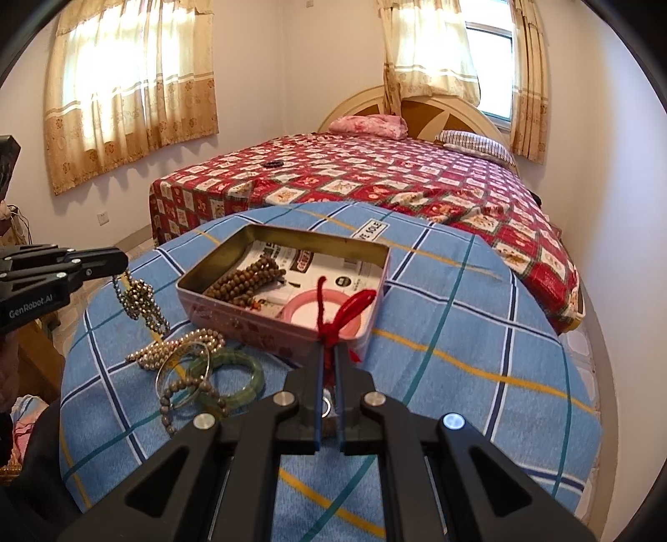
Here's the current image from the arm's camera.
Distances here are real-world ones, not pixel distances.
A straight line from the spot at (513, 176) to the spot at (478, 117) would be 0.76 m long.
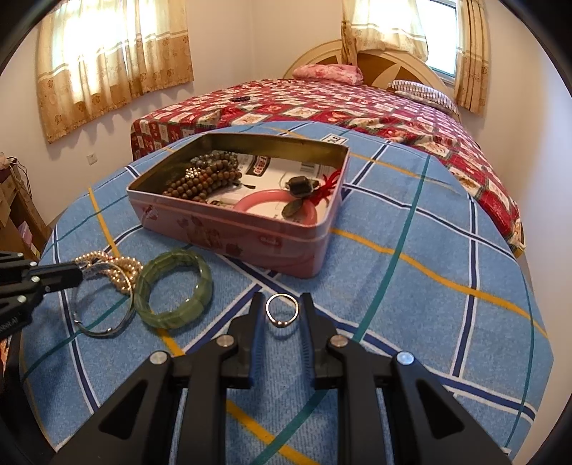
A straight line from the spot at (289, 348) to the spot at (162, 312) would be 0.09 m long.
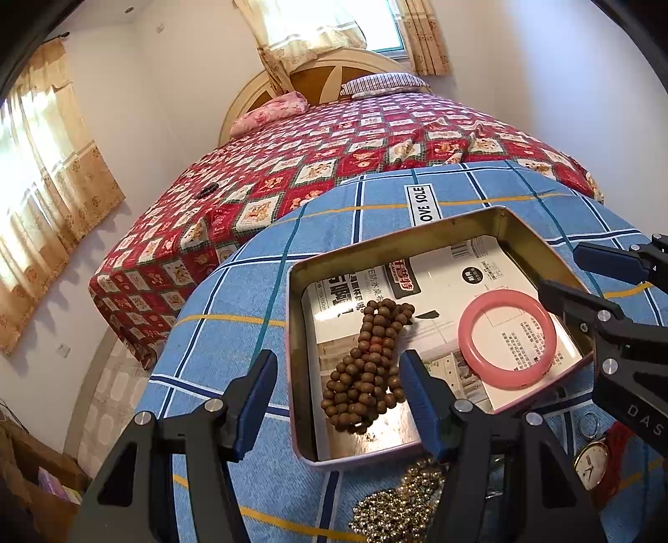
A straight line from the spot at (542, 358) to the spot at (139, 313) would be 1.02 m long.
